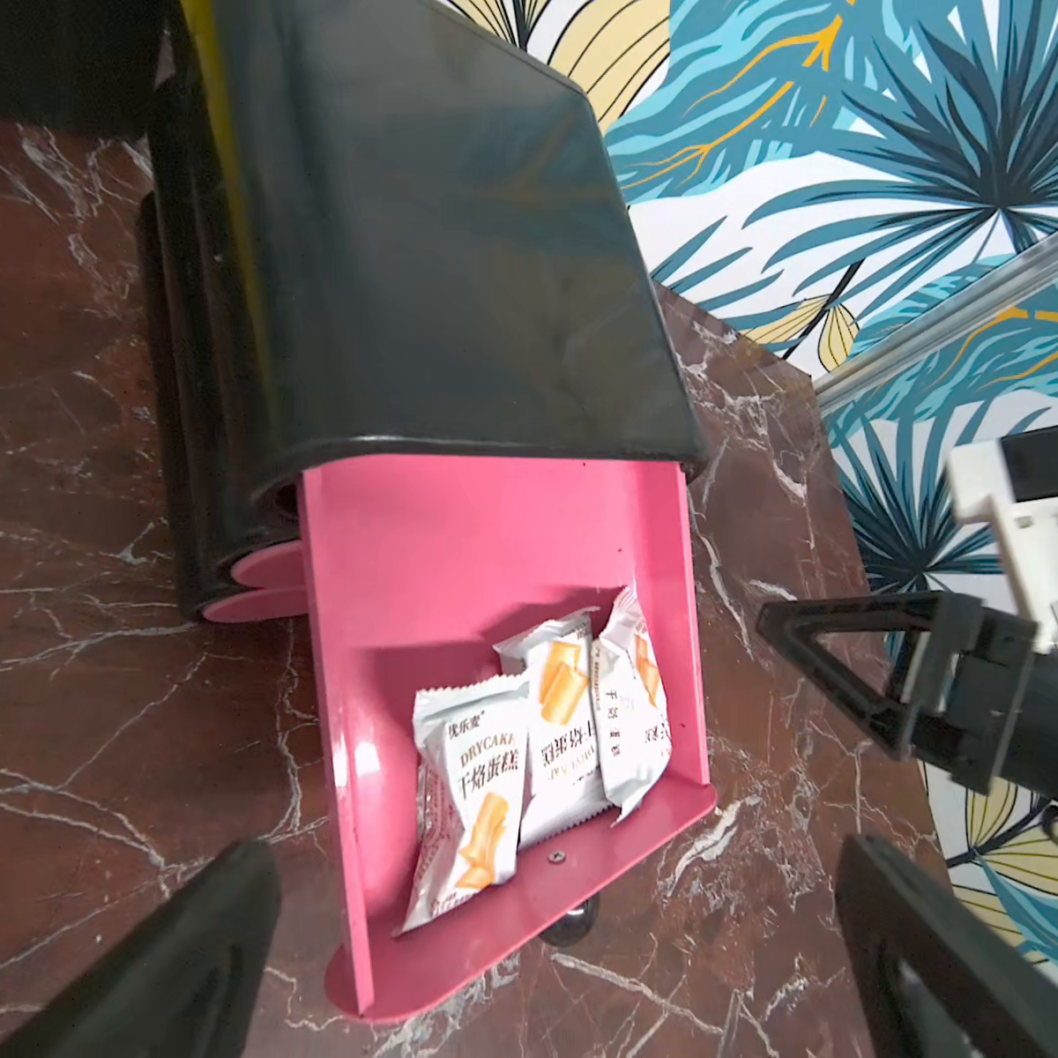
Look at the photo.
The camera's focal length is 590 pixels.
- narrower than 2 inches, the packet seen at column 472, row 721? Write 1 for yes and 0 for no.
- 1
